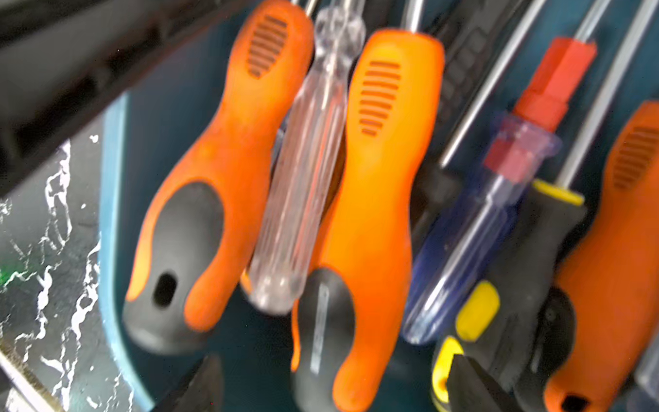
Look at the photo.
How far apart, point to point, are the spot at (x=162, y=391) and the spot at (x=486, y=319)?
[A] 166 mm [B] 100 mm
[B] 100 mm
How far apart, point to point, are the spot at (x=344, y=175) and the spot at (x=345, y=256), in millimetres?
20 mm
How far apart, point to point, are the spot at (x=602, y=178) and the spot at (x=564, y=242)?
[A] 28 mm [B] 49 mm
[A] 28 mm
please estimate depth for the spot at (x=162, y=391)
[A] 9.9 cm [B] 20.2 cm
[A] 9.9 cm
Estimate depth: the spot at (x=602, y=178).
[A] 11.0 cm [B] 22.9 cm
[A] 11.0 cm
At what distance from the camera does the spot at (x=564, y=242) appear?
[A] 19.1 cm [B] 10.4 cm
[B] 10.4 cm
